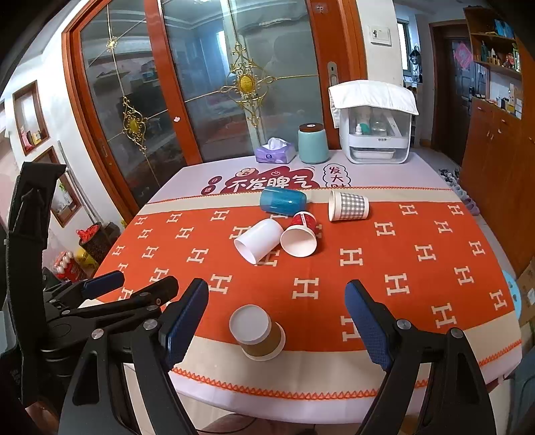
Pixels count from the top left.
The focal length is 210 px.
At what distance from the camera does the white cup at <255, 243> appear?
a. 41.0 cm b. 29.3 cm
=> a.
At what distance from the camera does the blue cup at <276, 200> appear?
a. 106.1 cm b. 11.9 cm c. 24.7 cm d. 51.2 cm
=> d.
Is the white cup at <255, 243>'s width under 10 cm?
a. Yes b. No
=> a.
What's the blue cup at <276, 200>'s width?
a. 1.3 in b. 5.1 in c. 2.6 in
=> c.
